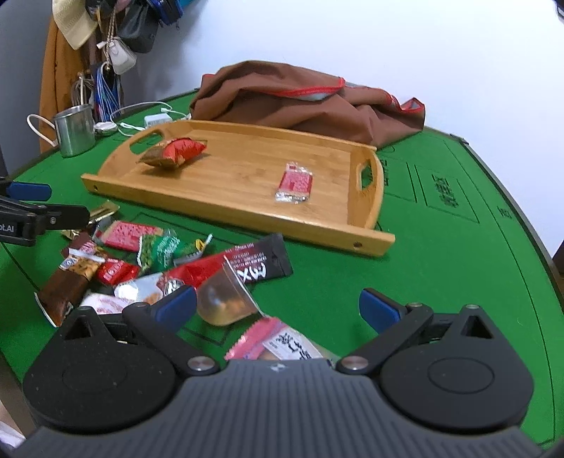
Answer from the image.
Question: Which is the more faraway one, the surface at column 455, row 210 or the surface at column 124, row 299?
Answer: surface at column 455, row 210

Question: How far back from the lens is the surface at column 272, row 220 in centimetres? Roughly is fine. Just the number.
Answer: 24

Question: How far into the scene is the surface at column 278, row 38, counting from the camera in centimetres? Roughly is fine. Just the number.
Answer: 75

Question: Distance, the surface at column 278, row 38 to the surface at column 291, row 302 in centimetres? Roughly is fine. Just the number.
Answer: 89

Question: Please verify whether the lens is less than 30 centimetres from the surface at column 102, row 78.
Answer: nope

